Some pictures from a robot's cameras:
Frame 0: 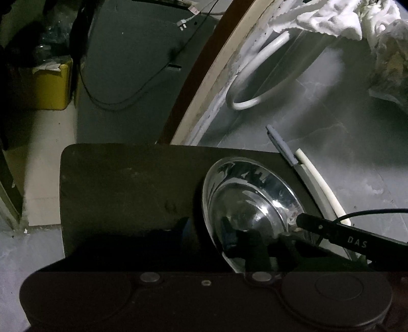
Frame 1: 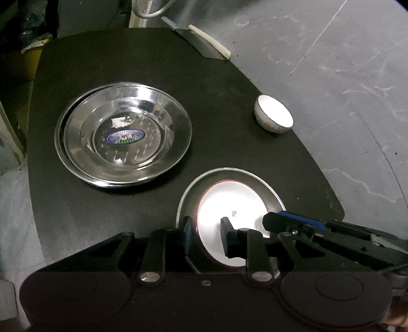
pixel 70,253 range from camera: 14.4 cm.
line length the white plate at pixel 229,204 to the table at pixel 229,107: 22.5 cm.
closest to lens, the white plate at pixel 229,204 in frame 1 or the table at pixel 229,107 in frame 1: The white plate.
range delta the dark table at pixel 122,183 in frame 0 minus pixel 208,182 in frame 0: -2.8 cm.
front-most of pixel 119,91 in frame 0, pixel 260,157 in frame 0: Pixel 260,157 in frame 0.
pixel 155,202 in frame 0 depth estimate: 17.1 cm.
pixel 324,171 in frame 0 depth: 39.7 cm.
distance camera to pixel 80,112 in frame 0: 71.1 cm.
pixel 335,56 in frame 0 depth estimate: 32.2 cm.
